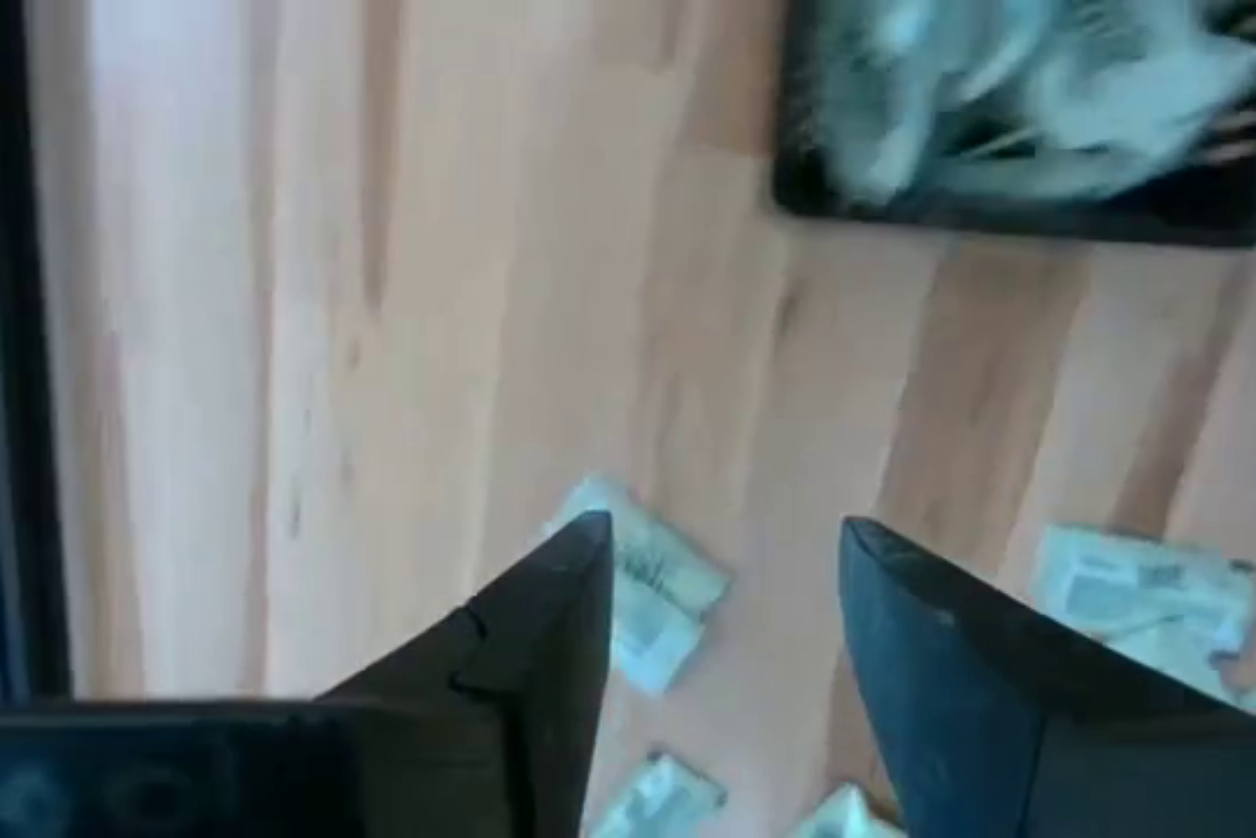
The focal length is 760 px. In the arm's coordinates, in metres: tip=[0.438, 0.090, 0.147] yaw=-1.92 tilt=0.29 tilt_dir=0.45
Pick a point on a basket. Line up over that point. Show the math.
Basket: pixel (1036, 117)
Where the gripper would land: (791, 420)
Gap right in the picture ≈ 0.057 m
Gap up in the picture ≈ 0.078 m
Picture right, in the arm's axes = (cos(yaw), sin(yaw)) = (cos(-1.92), sin(-1.92)) = (-0.342, -0.940)
Picture up, in the arm's axes = (-sin(yaw), cos(yaw)) = (0.940, -0.342)
Move = gap right × picture right + gap up × picture up = 0.057 × (-0.342, -0.940) + 0.078 × (0.940, -0.342) = (0.054, -0.080) m
Target = tip + move = (0.438, 0.090) + (0.054, -0.080) = (0.492, 0.010) m
Distance to move = √(0.054² + (-0.080)²) = 0.097 m
Already lined up (within 0.02 m)? 0.097 ≥ 0.02, so no
